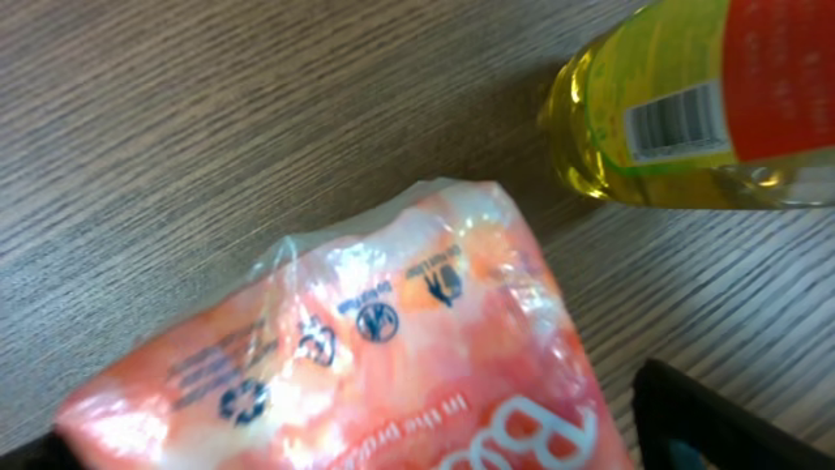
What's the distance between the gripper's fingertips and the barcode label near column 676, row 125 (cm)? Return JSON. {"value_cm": 9.0}
